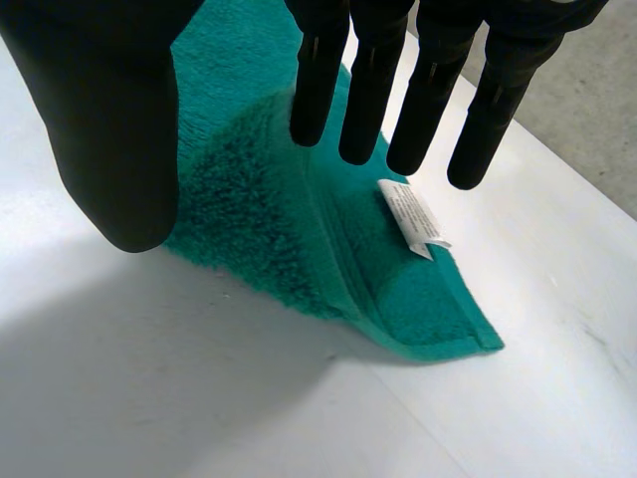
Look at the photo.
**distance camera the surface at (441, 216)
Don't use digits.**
Ten inches.

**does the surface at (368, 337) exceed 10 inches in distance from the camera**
No.

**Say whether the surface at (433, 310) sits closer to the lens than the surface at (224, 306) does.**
No.

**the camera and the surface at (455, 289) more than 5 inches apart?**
Yes.

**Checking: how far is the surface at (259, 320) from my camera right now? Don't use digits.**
Six inches.

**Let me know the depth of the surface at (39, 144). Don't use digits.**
Six inches.

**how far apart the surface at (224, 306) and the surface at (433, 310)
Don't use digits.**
Four inches.

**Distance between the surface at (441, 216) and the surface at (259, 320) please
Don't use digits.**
Six inches.

